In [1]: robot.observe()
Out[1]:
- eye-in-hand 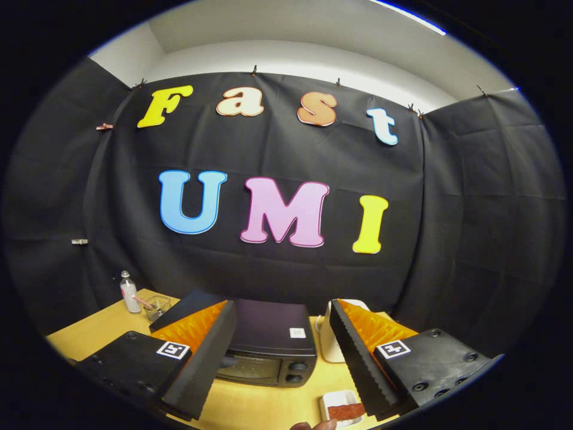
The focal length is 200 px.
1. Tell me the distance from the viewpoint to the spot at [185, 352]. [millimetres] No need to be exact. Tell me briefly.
Its depth is about 56 millimetres.
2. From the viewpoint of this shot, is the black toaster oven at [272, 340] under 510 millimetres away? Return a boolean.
true
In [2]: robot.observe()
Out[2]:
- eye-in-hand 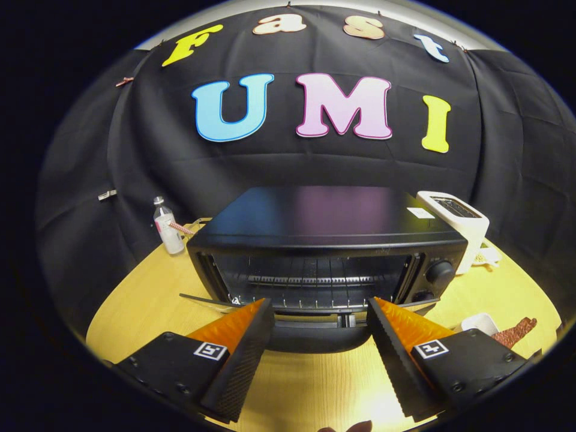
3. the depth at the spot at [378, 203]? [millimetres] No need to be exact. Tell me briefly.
The camera is 265 millimetres from the spot at [378, 203].
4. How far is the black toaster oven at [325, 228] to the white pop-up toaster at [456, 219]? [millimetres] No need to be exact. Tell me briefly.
roughly 275 millimetres
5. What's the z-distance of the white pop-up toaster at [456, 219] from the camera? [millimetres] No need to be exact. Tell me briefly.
About 265 millimetres.
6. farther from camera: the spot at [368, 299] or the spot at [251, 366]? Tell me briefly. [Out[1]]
That would be the spot at [368, 299].
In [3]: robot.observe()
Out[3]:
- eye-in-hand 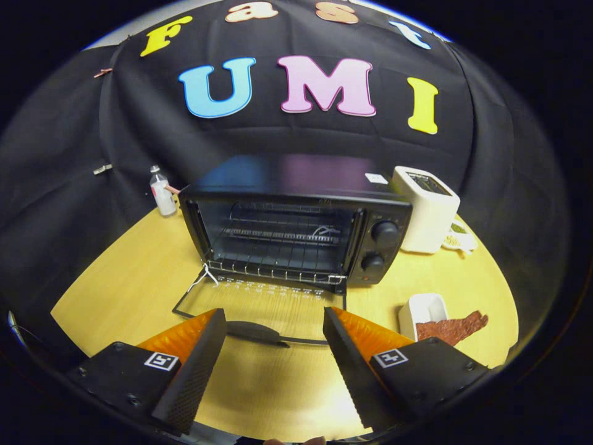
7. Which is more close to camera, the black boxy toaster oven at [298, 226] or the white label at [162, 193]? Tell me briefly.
The black boxy toaster oven, by the look of it.
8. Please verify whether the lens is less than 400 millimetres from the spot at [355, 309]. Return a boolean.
true
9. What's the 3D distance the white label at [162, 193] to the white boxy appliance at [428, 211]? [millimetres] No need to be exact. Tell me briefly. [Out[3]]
Around 673 millimetres.
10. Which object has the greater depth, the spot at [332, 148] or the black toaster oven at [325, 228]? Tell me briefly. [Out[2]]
The spot at [332, 148] sits farther back.
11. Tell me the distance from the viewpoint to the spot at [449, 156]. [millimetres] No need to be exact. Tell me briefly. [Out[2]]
Close to 600 millimetres.
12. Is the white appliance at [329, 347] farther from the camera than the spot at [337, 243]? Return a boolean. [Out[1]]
false
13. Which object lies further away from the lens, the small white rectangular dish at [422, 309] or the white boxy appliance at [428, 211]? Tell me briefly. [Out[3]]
The white boxy appliance is the farther one.
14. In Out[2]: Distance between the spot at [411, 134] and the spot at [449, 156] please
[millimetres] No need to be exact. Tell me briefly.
Best guess: 233 millimetres.
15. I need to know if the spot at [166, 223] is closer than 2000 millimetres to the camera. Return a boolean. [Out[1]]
true
